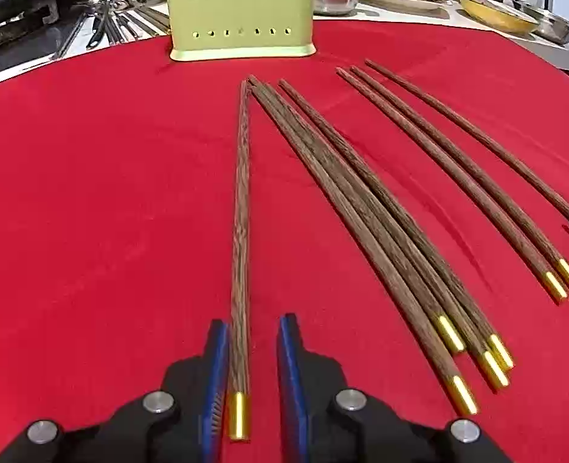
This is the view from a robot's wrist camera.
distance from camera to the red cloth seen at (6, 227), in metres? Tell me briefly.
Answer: The estimated depth of the red cloth seen at (6, 227) from the camera is 0.165 m.
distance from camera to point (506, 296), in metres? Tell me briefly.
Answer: The estimated depth of point (506, 296) from the camera is 0.149 m.
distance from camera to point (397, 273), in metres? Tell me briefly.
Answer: The estimated depth of point (397, 273) from the camera is 0.150 m.
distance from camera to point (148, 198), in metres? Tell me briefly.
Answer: The estimated depth of point (148, 198) from the camera is 0.183 m.
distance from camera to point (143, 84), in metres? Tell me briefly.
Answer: The estimated depth of point (143, 84) from the camera is 0.281 m.
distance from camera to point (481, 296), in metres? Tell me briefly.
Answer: The estimated depth of point (481, 296) from the camera is 0.149 m.
